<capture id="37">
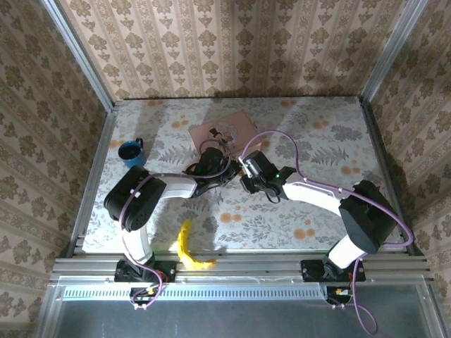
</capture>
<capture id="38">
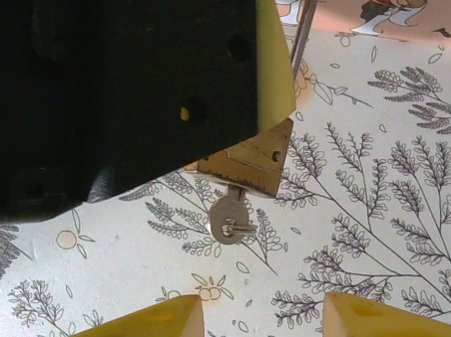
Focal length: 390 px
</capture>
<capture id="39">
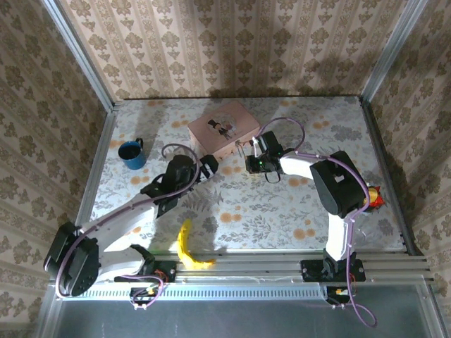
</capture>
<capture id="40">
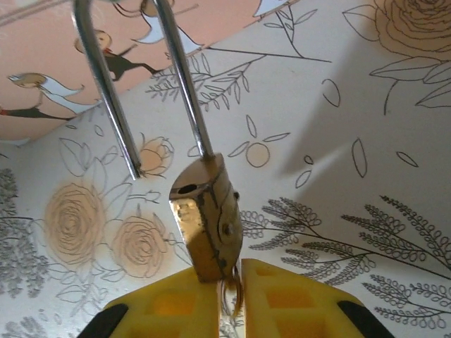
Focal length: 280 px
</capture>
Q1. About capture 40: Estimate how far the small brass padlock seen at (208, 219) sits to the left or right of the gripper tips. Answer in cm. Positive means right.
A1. -0.6

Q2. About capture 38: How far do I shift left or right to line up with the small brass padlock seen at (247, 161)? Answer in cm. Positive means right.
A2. -0.4

